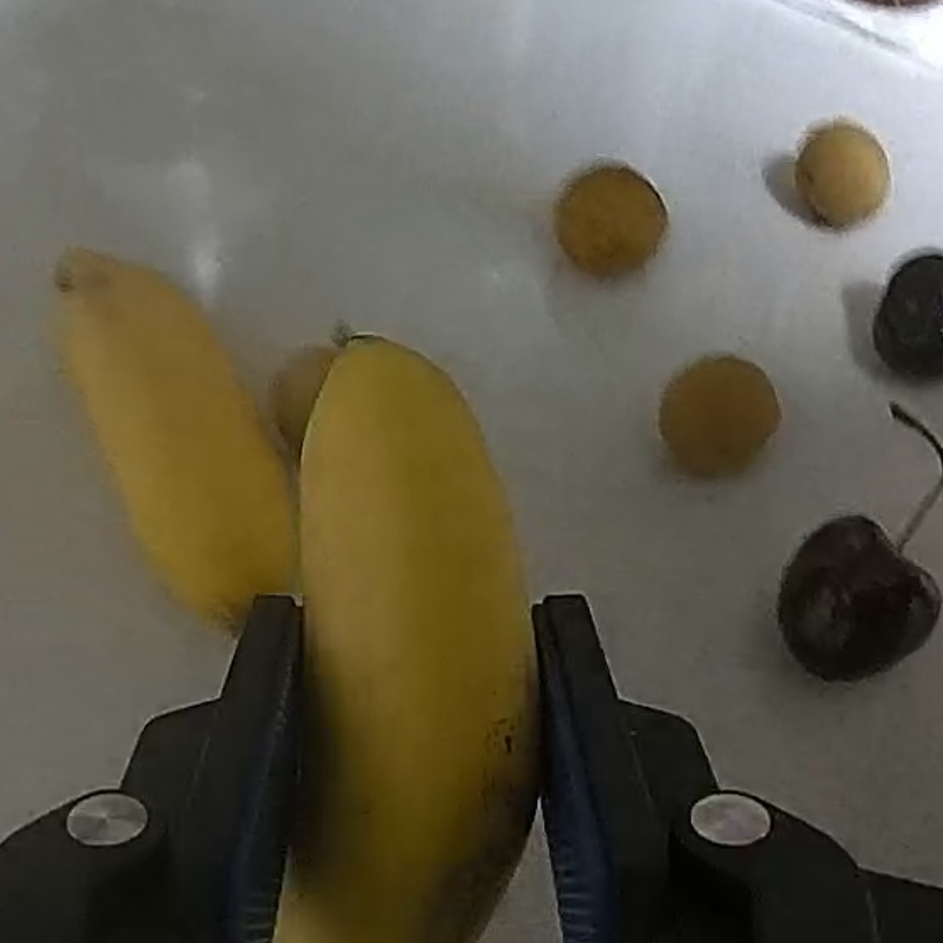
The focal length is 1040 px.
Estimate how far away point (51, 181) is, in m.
0.26
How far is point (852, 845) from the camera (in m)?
0.15
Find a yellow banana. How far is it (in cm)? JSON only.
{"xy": [178, 430], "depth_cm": 17.9}
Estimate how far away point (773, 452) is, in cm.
20.5
